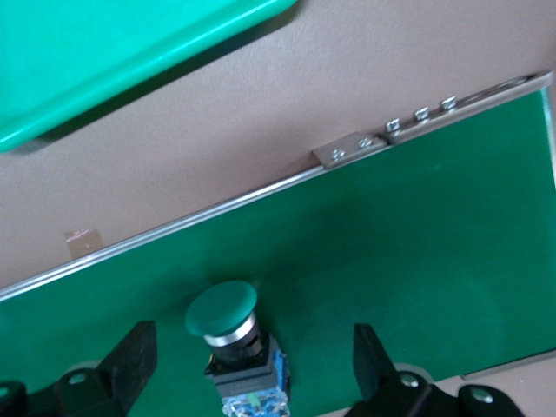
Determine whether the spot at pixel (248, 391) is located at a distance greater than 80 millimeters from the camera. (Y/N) Y
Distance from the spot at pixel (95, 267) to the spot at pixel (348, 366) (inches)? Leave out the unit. 6.2
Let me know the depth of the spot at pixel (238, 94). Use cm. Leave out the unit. 22.5
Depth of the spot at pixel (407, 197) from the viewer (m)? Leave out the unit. 0.173
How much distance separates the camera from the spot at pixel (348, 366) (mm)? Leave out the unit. 202
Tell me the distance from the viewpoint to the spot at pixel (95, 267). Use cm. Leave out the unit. 18.9
